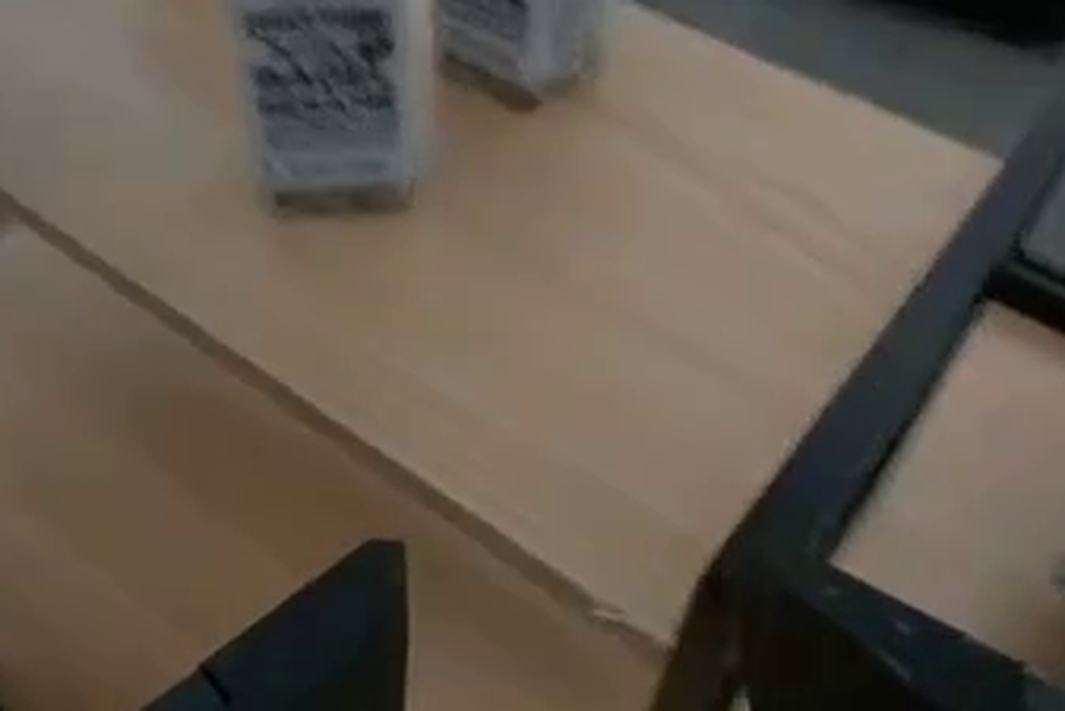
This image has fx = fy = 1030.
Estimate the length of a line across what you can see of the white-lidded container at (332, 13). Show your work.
True size ≈ 4.2 cm
Edge pixels: (232, 22), (409, 7)
Apparent size = sqrt((409 - 232)^2 + (22 - 7)^2) = 178 px
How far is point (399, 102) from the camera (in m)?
0.255
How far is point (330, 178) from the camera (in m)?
0.275
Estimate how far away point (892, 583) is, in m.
0.386
